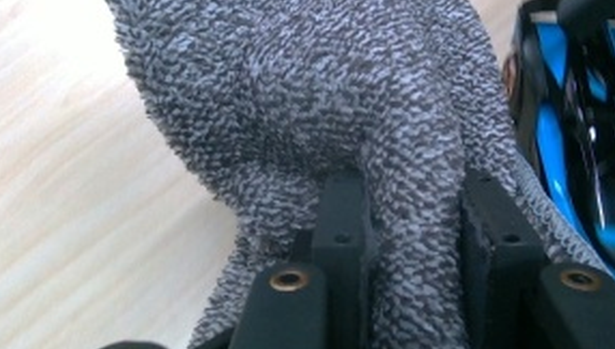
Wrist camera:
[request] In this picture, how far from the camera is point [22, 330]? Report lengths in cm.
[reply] 16.2 cm.
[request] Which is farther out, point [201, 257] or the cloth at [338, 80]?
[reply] Point [201, 257].
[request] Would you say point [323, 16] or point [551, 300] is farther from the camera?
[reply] Point [323, 16].
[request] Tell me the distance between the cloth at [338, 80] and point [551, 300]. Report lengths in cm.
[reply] 4.9 cm.
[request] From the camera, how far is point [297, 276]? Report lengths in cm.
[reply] 6.7 cm.
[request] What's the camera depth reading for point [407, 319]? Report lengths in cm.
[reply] 7.0 cm.
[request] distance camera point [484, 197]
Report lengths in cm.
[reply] 7.6 cm.
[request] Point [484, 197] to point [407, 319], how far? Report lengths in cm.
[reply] 2.4 cm.
